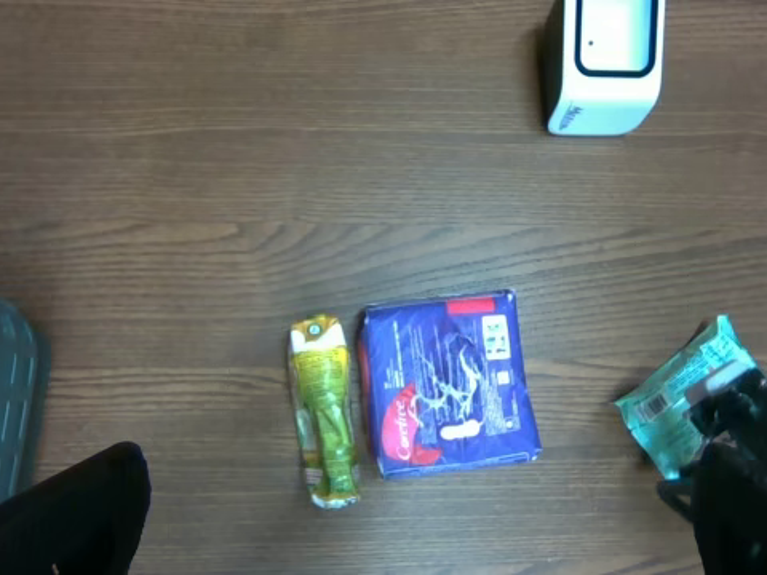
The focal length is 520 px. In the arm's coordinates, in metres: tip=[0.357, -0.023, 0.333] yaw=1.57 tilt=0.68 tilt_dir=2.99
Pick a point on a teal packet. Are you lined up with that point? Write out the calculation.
Teal packet: pixel (676, 444)
Going straight down, the gripper lands at: (361, 417)
Gap right in the image ~ 0.237 m
Gap up in the image ~ -0.018 m
Image right, in the arm's axes = (cos(yaw), sin(yaw)) = (cos(1.57), sin(1.57)) = (0.001, 1.000)
Image up, in the arm's axes = (-sin(yaw), cos(yaw)) = (-1.000, 0.001)
Move = gap right * image right + gap up * image up = 0.237 * (0.001, 1.000) + (-0.018) * (-1.000, 0.001) = (0.018, 0.237) m
New position = tip + move = (0.357, -0.023) + (0.018, 0.237) = (0.375, 0.214) m
Length of the move = sqrt(0.018**2 + 0.237**2) = 0.238 m
Lined up (within 0.02 m)? 0.238 >= 0.02, so no
